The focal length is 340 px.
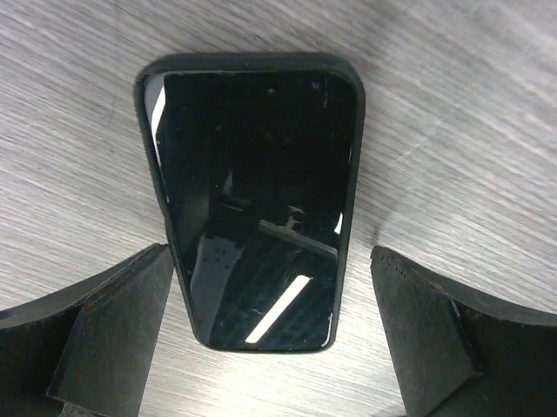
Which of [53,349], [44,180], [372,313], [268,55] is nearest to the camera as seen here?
[53,349]

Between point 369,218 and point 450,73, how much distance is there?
63 mm

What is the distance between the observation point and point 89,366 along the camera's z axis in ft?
0.271

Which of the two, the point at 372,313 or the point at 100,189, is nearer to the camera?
the point at 100,189

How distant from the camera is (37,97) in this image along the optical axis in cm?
12.2

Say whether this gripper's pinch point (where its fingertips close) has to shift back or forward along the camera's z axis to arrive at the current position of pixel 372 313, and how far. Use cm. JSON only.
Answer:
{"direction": "forward", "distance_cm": 3.4}

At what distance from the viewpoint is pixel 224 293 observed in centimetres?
16.3

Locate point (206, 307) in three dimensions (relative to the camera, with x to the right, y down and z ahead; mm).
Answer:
(-36, 48, 169)

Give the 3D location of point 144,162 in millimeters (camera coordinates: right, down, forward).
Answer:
(-54, -19, 136)

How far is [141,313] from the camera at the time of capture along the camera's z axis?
4.49 inches

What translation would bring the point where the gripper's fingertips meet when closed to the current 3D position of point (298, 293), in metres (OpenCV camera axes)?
(0.012, 0.021, 0.012)

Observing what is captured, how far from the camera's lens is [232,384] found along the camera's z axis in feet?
0.754

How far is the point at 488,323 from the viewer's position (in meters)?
0.070

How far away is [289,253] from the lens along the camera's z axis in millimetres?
148

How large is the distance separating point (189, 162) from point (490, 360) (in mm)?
106

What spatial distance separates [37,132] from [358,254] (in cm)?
14.2

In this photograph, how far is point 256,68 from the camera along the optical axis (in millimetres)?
107

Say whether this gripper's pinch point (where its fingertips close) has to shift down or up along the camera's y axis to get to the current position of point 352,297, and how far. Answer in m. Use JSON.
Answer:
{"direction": "down", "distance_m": 0.027}

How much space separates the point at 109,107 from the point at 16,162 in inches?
2.02

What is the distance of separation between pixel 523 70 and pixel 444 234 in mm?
70

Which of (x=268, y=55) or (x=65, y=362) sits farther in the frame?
(x=268, y=55)

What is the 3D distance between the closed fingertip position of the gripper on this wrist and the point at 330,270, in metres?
0.028

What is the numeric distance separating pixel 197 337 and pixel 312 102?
137 millimetres

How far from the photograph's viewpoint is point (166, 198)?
134 millimetres

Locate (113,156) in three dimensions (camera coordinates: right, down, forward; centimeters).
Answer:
(-6.6, -2.1, 13.5)

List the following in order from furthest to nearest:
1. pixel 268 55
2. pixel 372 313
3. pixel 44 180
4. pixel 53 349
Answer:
1. pixel 372 313
2. pixel 44 180
3. pixel 268 55
4. pixel 53 349

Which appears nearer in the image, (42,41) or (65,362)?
(65,362)
